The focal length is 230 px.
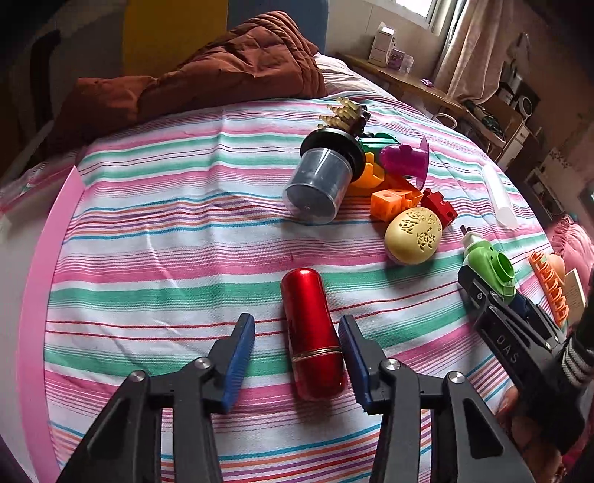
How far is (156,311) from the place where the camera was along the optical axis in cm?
11.9

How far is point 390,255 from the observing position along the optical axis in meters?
0.157

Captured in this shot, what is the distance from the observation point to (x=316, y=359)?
0.100m

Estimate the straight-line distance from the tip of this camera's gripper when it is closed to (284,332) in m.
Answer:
0.010

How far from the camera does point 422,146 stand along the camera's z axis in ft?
0.585

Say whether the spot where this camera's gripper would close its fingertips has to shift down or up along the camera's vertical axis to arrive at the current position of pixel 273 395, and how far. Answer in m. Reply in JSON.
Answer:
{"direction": "down", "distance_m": 0.037}

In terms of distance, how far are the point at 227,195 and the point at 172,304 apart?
3.78 inches

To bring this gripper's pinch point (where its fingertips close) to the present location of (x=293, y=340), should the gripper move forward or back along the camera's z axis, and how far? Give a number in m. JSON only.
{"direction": "back", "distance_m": 0.019}

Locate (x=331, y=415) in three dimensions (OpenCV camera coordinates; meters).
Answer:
(0.020, 0.085, 0.102)

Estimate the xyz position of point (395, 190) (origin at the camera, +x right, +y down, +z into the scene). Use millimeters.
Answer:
(93, -64, 190)

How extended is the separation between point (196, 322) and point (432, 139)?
18.12 inches

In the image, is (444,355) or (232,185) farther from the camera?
(232,185)

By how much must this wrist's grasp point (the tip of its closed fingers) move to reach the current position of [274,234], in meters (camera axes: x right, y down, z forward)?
(-0.015, -0.053, 0.031)

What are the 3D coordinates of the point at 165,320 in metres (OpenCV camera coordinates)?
(-0.077, 0.036, 0.117)

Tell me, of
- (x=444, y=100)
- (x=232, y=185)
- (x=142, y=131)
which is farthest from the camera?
(x=444, y=100)

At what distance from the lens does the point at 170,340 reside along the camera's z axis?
11.1 cm

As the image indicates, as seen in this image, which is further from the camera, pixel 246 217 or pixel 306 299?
pixel 246 217

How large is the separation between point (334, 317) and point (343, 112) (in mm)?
215

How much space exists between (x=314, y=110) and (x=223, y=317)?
1.043ft

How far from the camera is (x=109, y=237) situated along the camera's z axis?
0.450 ft

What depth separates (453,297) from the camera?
0.515ft

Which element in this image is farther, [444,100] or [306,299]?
[444,100]

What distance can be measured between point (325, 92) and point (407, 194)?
1.025 ft

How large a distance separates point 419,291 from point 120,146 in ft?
1.174

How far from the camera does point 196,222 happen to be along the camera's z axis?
157 mm

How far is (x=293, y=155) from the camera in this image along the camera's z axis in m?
0.219

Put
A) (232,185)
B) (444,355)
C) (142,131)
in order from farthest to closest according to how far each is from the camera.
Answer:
(142,131), (232,185), (444,355)
